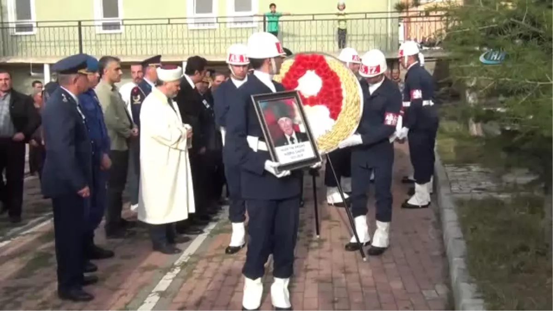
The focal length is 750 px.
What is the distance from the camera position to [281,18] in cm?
2169

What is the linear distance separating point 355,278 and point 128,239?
299 centimetres

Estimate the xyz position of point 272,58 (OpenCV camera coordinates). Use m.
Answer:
(-0.03, -0.72, 5.52)

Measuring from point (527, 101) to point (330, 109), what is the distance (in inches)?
108

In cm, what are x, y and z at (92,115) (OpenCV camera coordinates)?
(-176, -38, 714)

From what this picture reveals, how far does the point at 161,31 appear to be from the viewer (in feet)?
73.9

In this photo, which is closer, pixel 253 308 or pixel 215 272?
pixel 253 308

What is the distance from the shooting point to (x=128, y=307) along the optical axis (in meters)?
6.21

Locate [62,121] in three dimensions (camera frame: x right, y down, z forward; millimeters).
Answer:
(-1727, -275, 6039)

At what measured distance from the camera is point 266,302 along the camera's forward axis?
20.5ft

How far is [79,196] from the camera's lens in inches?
245

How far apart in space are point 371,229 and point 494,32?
4106 mm

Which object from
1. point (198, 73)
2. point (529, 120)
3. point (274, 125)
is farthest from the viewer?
point (198, 73)

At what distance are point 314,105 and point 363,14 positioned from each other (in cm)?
1494

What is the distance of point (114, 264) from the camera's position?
7566 millimetres

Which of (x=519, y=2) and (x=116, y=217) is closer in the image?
(x=519, y=2)

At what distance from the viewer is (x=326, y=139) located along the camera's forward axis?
7004 millimetres

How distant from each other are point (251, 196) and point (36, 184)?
844 centimetres

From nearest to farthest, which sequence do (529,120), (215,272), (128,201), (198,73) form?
(529,120), (215,272), (198,73), (128,201)

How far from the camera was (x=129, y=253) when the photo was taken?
7973mm

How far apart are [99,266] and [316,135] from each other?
101 inches

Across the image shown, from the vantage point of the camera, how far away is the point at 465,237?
286 inches

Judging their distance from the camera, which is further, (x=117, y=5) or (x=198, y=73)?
(x=117, y=5)
